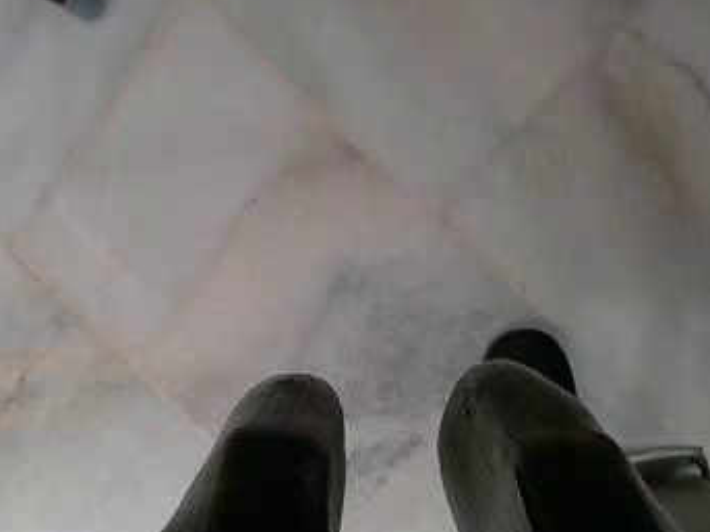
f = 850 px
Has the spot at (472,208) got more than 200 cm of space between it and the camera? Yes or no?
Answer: No.
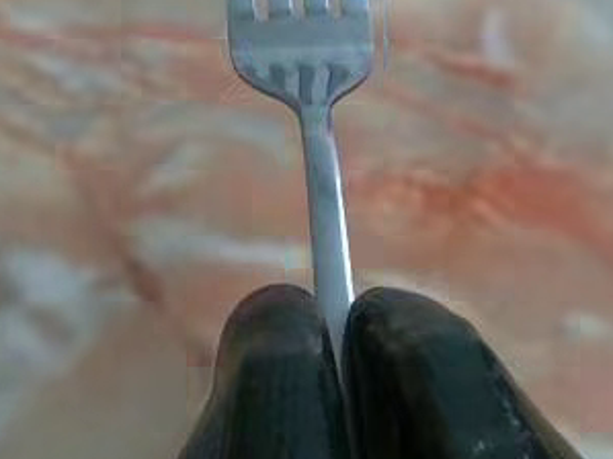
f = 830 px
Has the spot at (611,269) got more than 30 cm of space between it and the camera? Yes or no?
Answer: No.
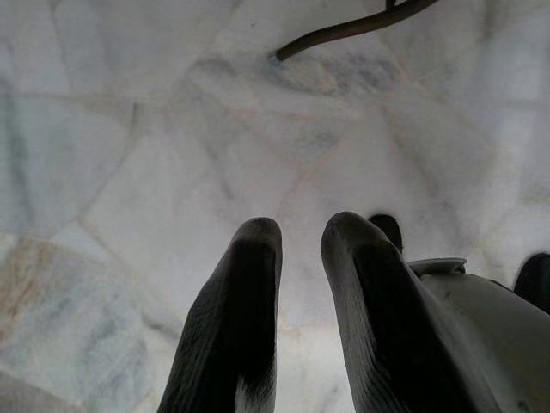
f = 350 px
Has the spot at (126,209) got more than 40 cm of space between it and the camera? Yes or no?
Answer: Yes.
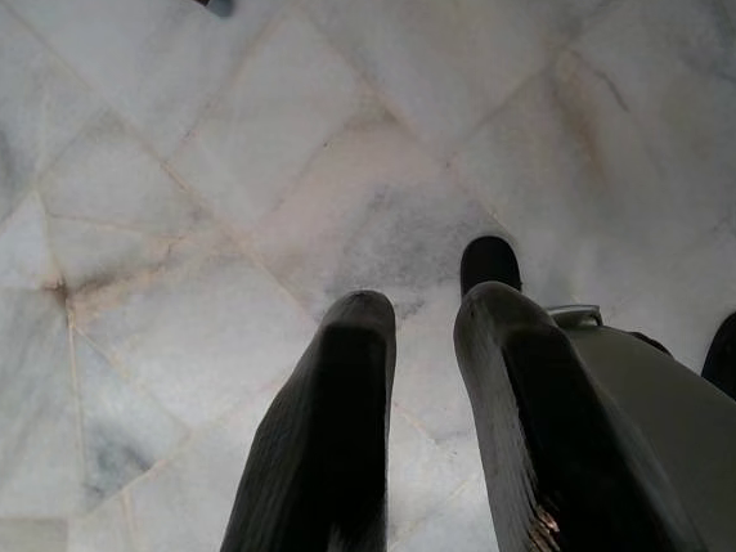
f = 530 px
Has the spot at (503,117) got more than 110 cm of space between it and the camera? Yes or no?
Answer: No.
